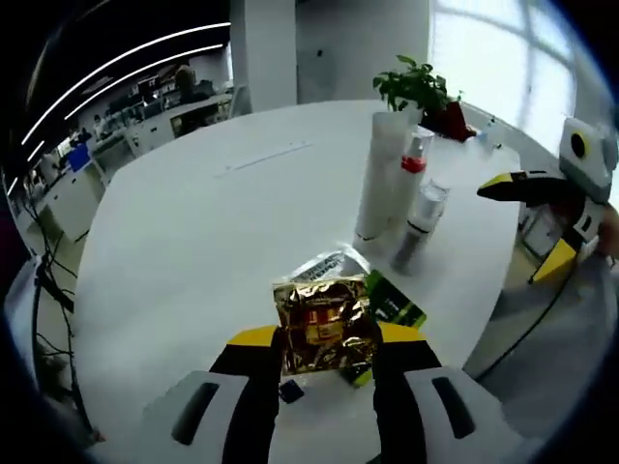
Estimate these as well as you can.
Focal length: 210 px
Input: Compute the depth of point [400, 333] in camera coordinates. Report lengths in mm. Digits only.
Output: 84
Input: Compute the depth of point [342, 246] in camera coordinates. Report lengths in mm. Digits only.
Output: 289
Input: Compute the depth of point [378, 148] in camera coordinates. Report lengths in mm. Digits only.
Output: 169
